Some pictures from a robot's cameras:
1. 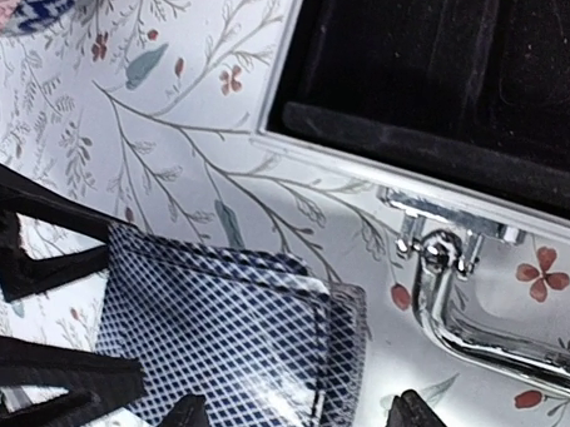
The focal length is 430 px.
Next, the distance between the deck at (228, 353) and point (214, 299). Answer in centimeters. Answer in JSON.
{"answer_cm": 1.6}

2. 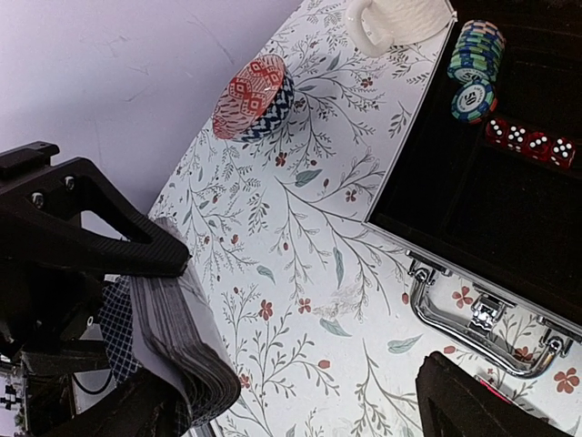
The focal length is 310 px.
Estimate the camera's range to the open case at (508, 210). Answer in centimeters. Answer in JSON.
{"answer_cm": 17.1}

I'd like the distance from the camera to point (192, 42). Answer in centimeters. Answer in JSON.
{"answer_cm": 47.1}

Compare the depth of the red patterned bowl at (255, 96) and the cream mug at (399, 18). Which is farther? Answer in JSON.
{"answer": "red patterned bowl"}

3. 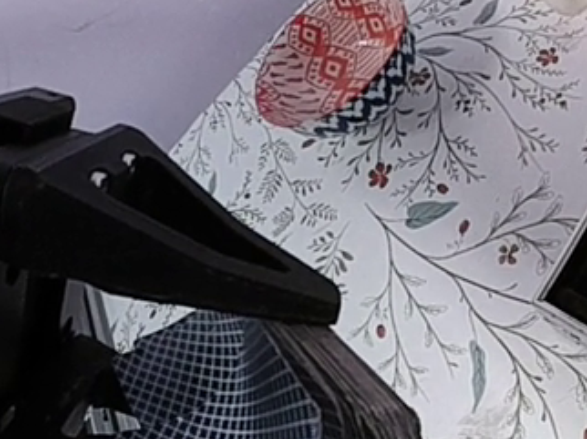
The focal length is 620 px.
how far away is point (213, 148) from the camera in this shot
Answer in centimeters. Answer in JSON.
{"answer_cm": 52.8}

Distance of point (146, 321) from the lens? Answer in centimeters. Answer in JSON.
{"answer_cm": 47.1}

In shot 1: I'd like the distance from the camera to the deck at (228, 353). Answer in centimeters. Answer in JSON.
{"answer_cm": 12.0}

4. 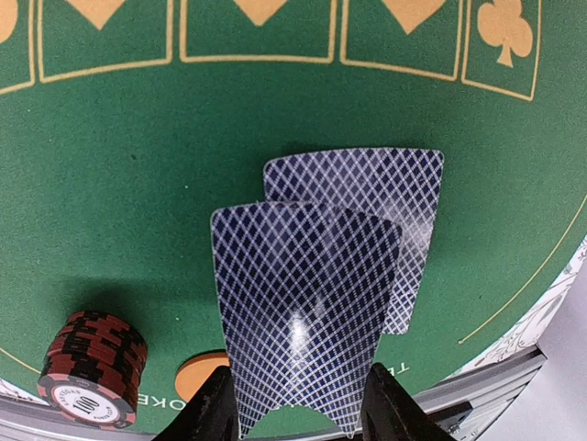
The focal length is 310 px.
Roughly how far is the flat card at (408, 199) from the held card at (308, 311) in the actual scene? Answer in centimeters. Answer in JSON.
{"answer_cm": 4.9}

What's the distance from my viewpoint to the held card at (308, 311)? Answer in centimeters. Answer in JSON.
{"answer_cm": 8.7}

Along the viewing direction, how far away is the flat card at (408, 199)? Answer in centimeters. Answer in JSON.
{"answer_cm": 9.9}

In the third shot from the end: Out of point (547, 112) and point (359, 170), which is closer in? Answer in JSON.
{"answer": "point (547, 112)"}

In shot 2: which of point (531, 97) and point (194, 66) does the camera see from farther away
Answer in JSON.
{"answer": "point (194, 66)"}

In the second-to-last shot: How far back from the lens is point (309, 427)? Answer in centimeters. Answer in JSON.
{"answer_cm": 11.5}

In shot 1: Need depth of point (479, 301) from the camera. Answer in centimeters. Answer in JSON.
{"answer_cm": 11.0}

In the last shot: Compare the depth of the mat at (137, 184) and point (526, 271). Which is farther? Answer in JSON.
{"answer": "point (526, 271)"}

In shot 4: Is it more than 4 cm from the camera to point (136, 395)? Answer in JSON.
{"answer": true}

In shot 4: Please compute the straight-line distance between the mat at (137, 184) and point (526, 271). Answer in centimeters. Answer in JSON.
{"answer_cm": 20.0}

